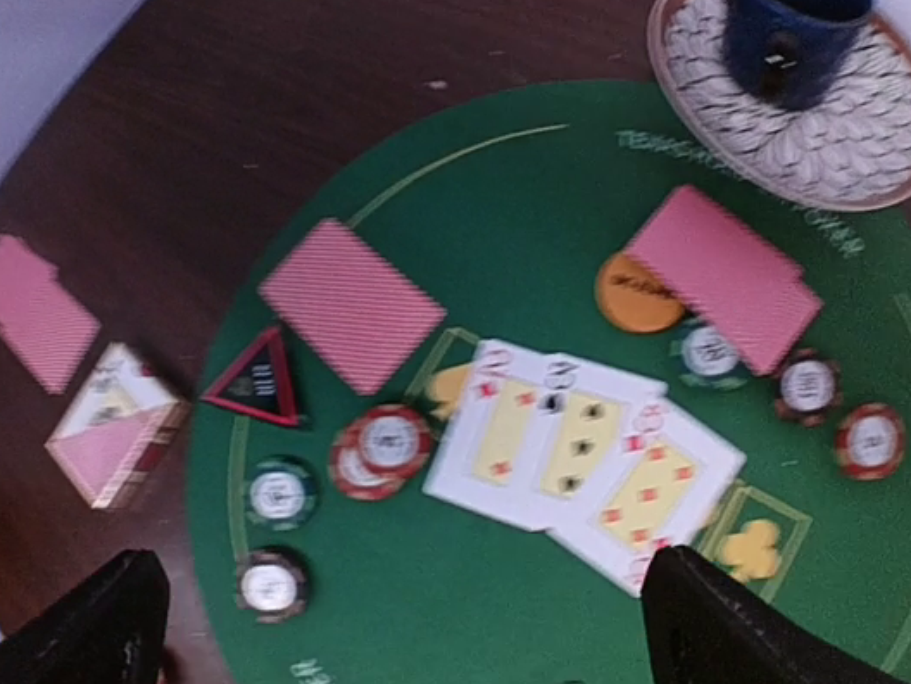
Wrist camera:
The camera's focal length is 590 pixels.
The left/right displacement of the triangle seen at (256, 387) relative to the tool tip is 8 cm left.
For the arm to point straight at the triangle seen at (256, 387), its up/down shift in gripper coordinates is 10 cm down.
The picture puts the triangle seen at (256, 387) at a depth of 33 cm.
